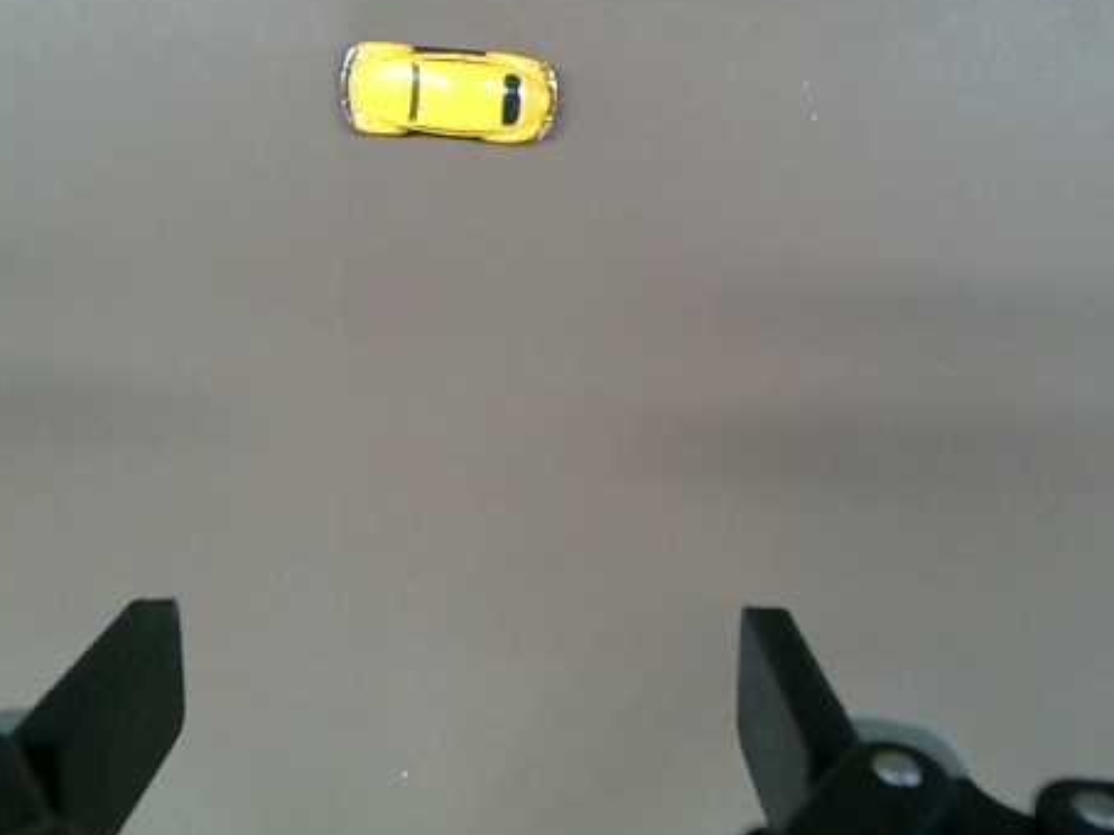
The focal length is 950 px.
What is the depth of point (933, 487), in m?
0.56
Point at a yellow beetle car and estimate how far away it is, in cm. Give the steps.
Position in the image: (396, 87)
Edges: (341, 85), (556, 99)
Span in pixels = sqrt((556 - 341)**2 + (99 - 85)**2) = 215 px
True span ~ 11.3 cm
Distance = focal length * true span / span in pixels = 950 * 11.3 / 215 = 49.9 cm
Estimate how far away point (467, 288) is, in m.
0.54
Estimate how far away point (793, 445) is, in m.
0.56
